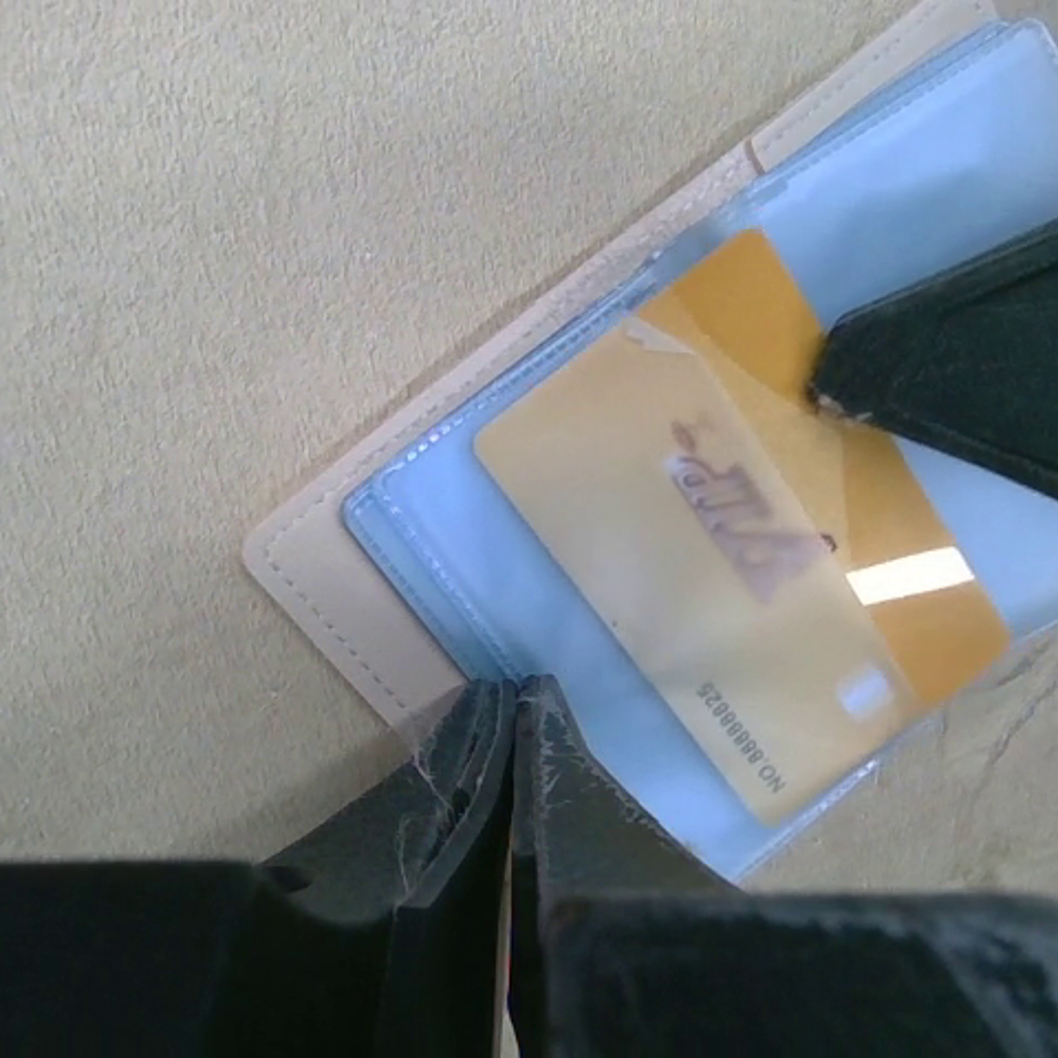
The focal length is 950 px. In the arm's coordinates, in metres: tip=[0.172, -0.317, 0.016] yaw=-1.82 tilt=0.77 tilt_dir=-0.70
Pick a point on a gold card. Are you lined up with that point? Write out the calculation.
Gold card: pixel (735, 523)
Going straight down, the gripper lands at: (499, 684)
Offset right in the image ≈ 0.032 m
Offset up in the image ≈ 0.028 m
Image right, in the arm's axes = (cos(yaw), sin(yaw)) = (cos(-1.82), sin(-1.82)) = (-0.247, -0.969)
Image up, in the arm's axes = (-sin(yaw), cos(yaw)) = (0.969, -0.247)
Move = offset right * image right + offset up * image up = 0.032 * (-0.247, -0.969) + 0.028 * (0.969, -0.247) = (0.019, -0.038) m
Goal = tip + move = (0.172, -0.317) + (0.019, -0.038) = (0.191, -0.355) m
Distance to move = sqrt(0.019^2 + (-0.038)^2) = 0.042 m
Lined up (within 0.02 m)? 0.042 >= 0.02, so no
